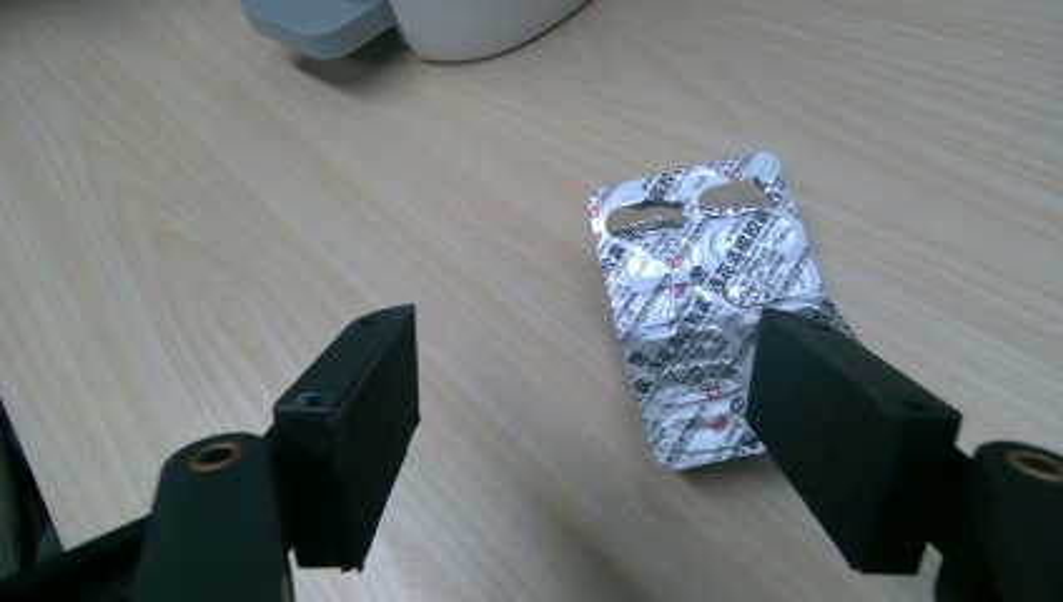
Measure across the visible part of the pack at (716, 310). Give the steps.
Real size ≈ 5.7 cm
Edges: (621, 338), (821, 281)
Size in the image = √((821 − 621)² + (338 − 281)²) = 208 px
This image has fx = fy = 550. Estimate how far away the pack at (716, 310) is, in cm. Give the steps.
Distance from the camera = focal length × real size ÷ size in the image = 550 × 5.7 ÷ 208 = 15.1 cm
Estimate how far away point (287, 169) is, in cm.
21.9
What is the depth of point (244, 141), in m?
0.232
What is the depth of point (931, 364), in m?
0.139
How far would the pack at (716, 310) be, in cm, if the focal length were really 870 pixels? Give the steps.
Distance from the camera = focal length × real size ÷ size in the image = 870 × 5.7 ÷ 208 = 23.8 cm
